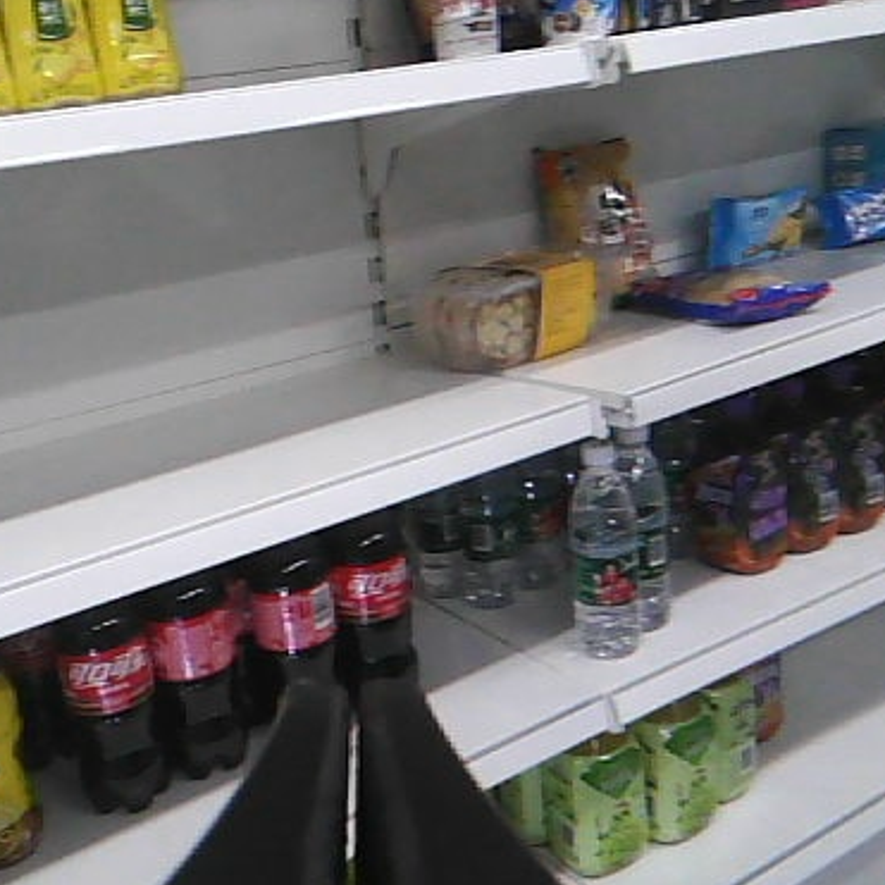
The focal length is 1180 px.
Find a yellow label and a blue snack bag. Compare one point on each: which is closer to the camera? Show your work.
Yellow label: pixel (48, 41), depth ≈ 80.9 cm
Blue snack bag: pixel (754, 232), depth ≈ 146.4 cm
Depths: 80.9 < 146.4
Answer: yellow label
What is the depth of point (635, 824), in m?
1.257
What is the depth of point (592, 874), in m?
1.245
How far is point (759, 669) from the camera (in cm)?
136.7
